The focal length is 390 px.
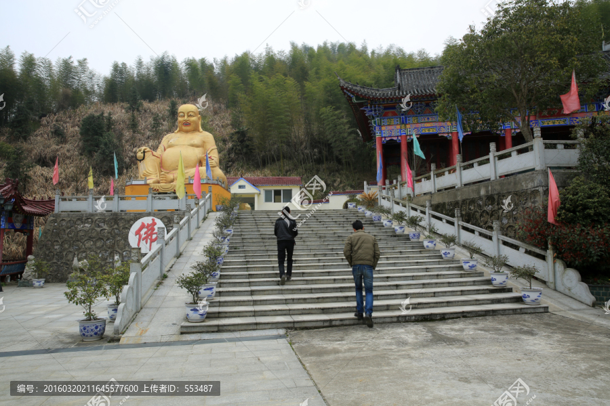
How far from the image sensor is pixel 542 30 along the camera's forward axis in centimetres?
850

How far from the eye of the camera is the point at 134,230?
490 inches

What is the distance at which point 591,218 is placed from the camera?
21.4 feet

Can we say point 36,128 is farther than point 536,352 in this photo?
Yes

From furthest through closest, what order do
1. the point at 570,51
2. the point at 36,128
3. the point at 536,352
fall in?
the point at 36,128
the point at 570,51
the point at 536,352

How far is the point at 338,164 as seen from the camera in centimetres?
2916

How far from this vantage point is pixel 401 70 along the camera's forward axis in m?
19.3

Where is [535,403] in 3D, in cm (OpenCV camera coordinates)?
(163, 142, 275)

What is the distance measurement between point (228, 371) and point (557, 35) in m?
9.39

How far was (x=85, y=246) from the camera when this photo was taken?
13.0m

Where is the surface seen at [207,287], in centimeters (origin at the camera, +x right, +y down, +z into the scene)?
(-144, 125, 573)

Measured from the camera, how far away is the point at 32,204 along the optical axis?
1336 centimetres

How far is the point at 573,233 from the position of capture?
21.3ft

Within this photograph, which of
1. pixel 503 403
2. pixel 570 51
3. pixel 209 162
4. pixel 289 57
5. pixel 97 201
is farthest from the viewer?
pixel 289 57

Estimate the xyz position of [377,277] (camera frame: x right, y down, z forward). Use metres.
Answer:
(1.29, 1.34, 6.95)

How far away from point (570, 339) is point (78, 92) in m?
47.9

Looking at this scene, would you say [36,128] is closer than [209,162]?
No

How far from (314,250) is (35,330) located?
512cm

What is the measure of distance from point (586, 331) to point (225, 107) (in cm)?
4010

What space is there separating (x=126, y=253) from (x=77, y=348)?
897 centimetres

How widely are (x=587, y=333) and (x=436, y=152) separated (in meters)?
13.9

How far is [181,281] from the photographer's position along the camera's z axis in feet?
17.1

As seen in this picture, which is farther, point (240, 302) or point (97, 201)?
point (97, 201)
